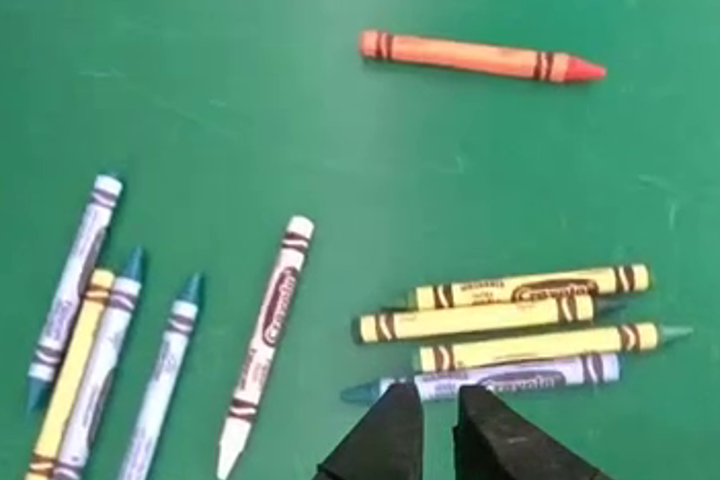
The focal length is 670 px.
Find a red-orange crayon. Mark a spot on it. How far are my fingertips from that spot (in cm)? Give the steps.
Where the fingertips would meet: at (450, 420), depth ≈ 10.9 cm
Red-orange crayon: at (401, 48), depth ≈ 25.3 cm
Ahead = object depth − fingertip depth = 25.3 − 10.9 = 14.4 cm
Right of the fingertips ≈ -0.5 cm
Down from the fingertips ≈ -11.7 cm
Distance = √(ahead² + right² + down²) = √(14.4² + (-0.5)² + (-11.7)²) = 18.6 cm
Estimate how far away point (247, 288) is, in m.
0.237
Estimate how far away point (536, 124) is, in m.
0.246
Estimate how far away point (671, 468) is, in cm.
20.9
